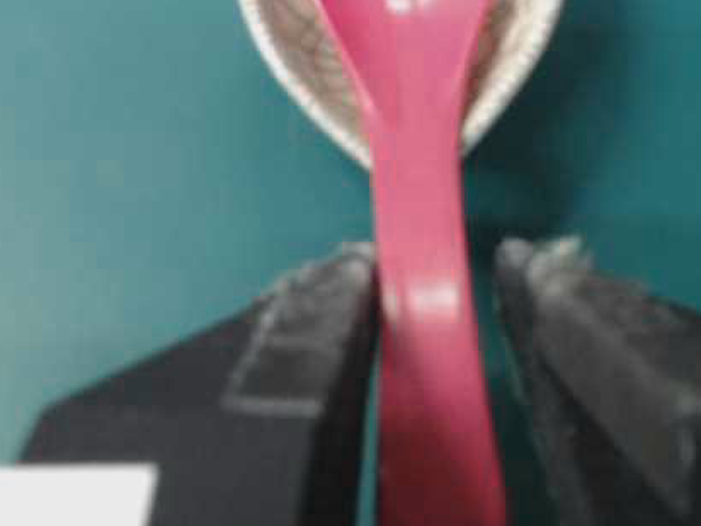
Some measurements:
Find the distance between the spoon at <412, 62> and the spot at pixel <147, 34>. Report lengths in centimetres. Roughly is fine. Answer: 6
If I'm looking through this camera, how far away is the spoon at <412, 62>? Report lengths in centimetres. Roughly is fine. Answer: 19
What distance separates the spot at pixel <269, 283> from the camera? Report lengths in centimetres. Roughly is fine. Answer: 20
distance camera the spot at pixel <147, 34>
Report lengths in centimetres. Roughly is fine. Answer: 22
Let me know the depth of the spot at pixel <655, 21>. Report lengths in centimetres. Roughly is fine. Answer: 22
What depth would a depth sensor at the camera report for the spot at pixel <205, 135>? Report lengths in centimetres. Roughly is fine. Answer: 21
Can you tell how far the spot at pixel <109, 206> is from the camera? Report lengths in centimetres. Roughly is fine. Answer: 21
